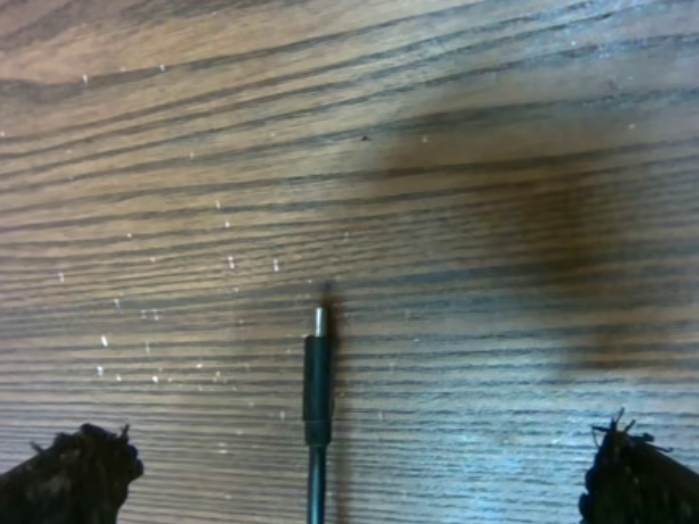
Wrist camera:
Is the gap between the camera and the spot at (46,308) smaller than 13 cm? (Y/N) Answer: N
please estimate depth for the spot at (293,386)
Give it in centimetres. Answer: It's 14.1 cm away.
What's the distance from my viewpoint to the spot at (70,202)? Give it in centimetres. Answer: Approximately 14.9 cm.
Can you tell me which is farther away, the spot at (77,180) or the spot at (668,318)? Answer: It's the spot at (77,180).
